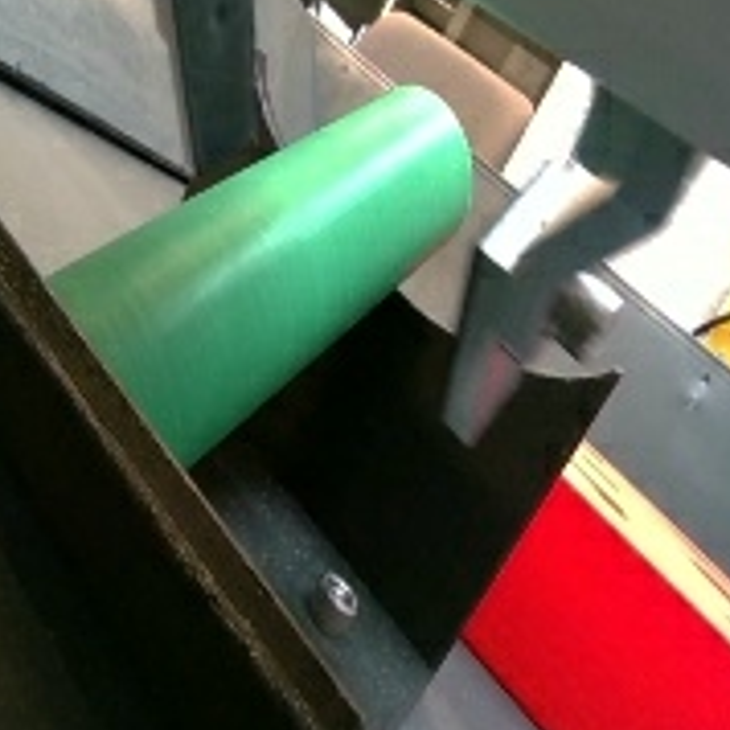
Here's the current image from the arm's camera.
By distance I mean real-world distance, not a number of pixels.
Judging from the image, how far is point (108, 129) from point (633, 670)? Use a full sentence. The segment joining point (108, 129) and point (633, 670) has a length of 33.0 centimeters.
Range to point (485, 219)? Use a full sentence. The camera is separated from point (485, 219) by 60.4 centimeters.
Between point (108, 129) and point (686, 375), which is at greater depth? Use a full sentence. In this photo, of point (108, 129) and point (686, 375), the more distant one is point (686, 375).
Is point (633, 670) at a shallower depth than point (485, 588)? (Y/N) N
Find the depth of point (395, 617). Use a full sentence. The image puts point (395, 617) at a depth of 15.9 centimeters.
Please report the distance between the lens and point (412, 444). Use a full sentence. The range from the camera to point (412, 444) is 15.9 centimeters.
